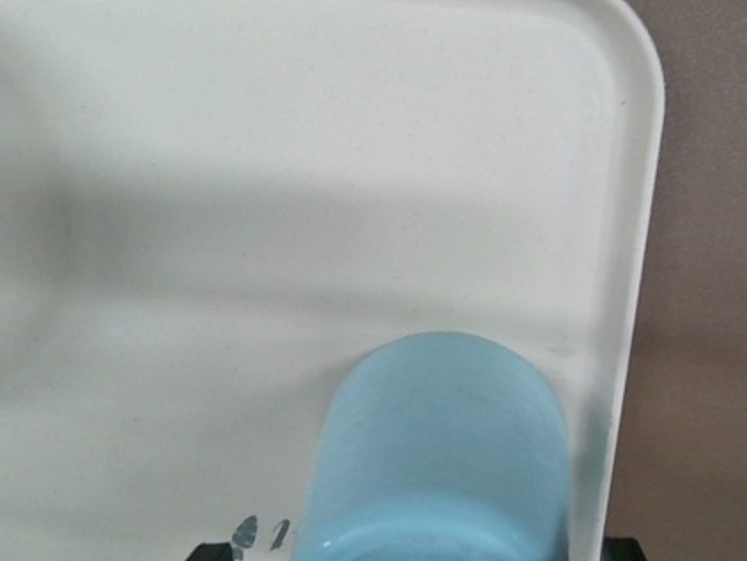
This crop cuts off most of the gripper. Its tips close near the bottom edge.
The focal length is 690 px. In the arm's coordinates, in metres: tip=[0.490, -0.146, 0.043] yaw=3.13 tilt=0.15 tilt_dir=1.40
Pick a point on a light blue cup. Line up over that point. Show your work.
Light blue cup: pixel (443, 512)
Going straight down, the gripper lands at: (420, 559)
Gap right in the image ≈ 0.008 m
Gap up in the image ≈ 0.030 m
Image right, in the arm's axes = (cos(yaw), sin(yaw)) = (cos(3.13), sin(3.13)) = (-1.000, 0.012)
Image up, in the arm's axes = (-sin(yaw), cos(yaw)) = (-0.012, -1.000)
Move = gap right × image right + gap up × image up = 0.008 × (-1.000, 0.012) + 0.030 × (-0.012, -1.000) = (-0.008, -0.030) m
New position = tip + move = (0.490, -0.146) + (-0.008, -0.030) = (0.482, -0.176) m
Length of the move = √((-0.008)² + (-0.030)²) = 0.031 m
Lined up before moving (within 0.02 m)? 0.031 ≥ 0.02, so no
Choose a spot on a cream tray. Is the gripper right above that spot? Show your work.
Cream tray: pixel (160, 220)
Going straight down, the gripper lands at: (420, 559)
Gap right in the image ≈ -0.076 m
Gap up in the image ≈ 0.076 m
Image right, in the arm's axes = (cos(yaw), sin(yaw)) = (cos(3.13), sin(3.13)) = (-1.000, 0.012)
Image up, in the arm's axes = (-sin(yaw), cos(yaw)) = (-0.012, -1.000)
Move = gap right × image right + gap up × image up = -0.076 × (-1.000, 0.012) + 0.076 × (-0.012, -1.000) = (0.075, -0.077) m
New position = tip + move = (0.490, -0.146) + (0.075, -0.077) = (0.565, -0.223) m
Length of the move = √(0.075² + (-0.077)²) = 0.107 m
Lined up (within 0.02 m)? 0.107 ≥ 0.02, so no
